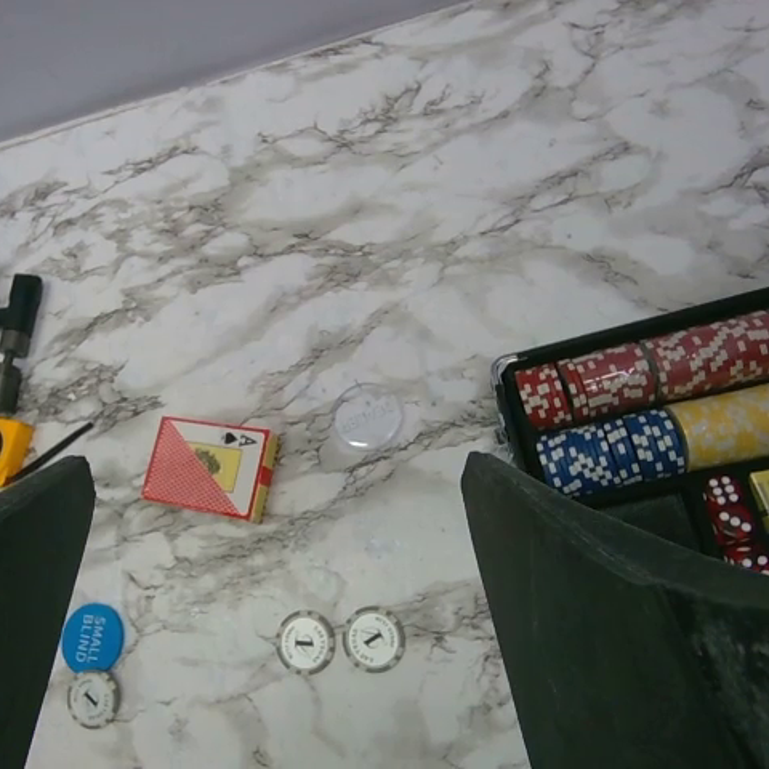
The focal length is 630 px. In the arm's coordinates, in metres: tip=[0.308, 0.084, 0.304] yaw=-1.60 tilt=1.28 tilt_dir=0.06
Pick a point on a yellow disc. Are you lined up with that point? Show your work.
Yellow disc: at (763, 420)
Spot straight below the gripper: (428, 581)
Gap right in the image ≈ 0.192 m
Gap up in the image ≈ 0.071 m
Image right, in the arm's axes = (cos(yaw), sin(yaw)) = (cos(-1.60), sin(-1.60)) = (-0.029, -1.000)
Image up, in the arm's axes = (-sin(yaw), cos(yaw)) = (1.000, -0.029)
Move = gap right * image right + gap up * image up = 0.192 * (-0.029, -1.000) + 0.071 * (1.000, -0.029) = (0.065, -0.194) m
Goal = tip + move = (0.308, 0.084) + (0.065, -0.194) = (0.373, -0.110) m
Distance to move = sqrt(0.065^2 + (-0.194)^2) = 0.205 m
Lined up (within 0.02 m)? 0.205 >= 0.02, so no
